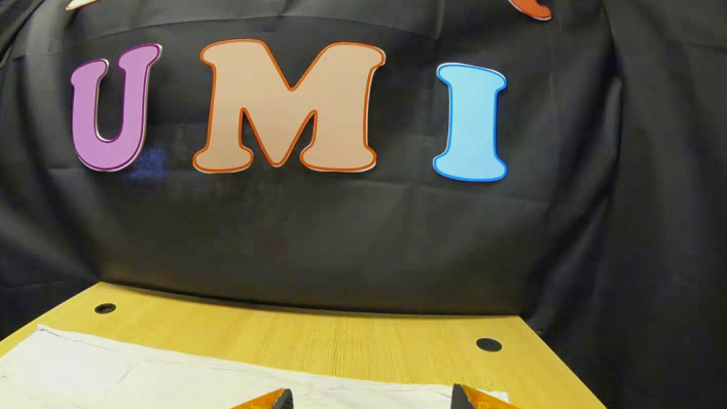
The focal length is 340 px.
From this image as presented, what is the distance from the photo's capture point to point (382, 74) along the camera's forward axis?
0.493 m

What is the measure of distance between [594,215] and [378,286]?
1.593ft

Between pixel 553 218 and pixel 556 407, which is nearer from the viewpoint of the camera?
pixel 556 407

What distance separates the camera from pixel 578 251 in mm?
582

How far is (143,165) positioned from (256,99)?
0.798 feet

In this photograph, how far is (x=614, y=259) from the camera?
1.796 feet

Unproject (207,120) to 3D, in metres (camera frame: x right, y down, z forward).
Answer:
(-0.253, -0.165, 0.483)

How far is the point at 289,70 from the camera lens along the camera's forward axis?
47.7 cm

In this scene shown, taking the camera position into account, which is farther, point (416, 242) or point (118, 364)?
point (416, 242)

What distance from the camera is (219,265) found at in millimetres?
537

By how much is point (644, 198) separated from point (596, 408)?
18.31 inches

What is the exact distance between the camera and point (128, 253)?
526 mm

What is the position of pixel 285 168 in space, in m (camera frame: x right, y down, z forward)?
(-0.122, -0.067, 0.504)

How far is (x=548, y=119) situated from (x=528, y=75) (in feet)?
0.338

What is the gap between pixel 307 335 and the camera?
48.7 cm

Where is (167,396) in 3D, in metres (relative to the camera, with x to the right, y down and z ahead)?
(-0.254, 0.260, 0.291)

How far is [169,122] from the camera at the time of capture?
0.484 metres

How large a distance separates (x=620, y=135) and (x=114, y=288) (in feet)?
3.865

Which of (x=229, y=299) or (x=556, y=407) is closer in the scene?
(x=556, y=407)

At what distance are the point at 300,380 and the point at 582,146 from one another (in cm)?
68.0

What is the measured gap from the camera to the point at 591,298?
0.587 meters
